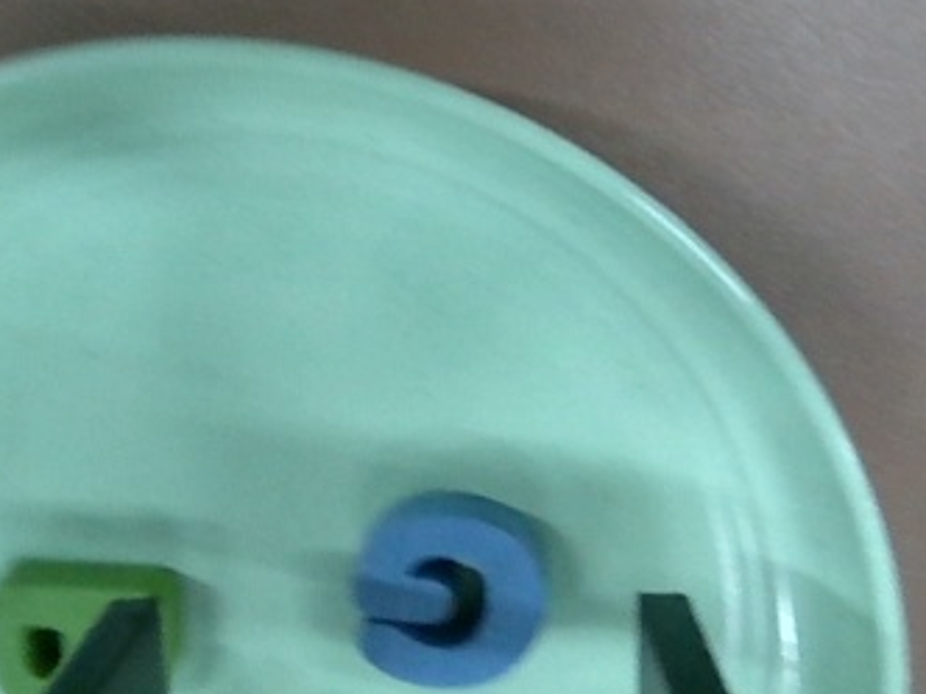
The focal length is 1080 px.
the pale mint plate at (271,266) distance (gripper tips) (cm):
6
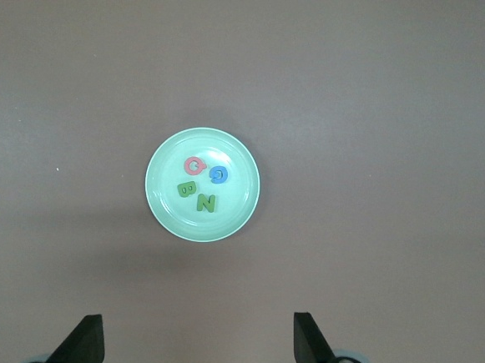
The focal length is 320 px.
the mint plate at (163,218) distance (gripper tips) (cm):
42
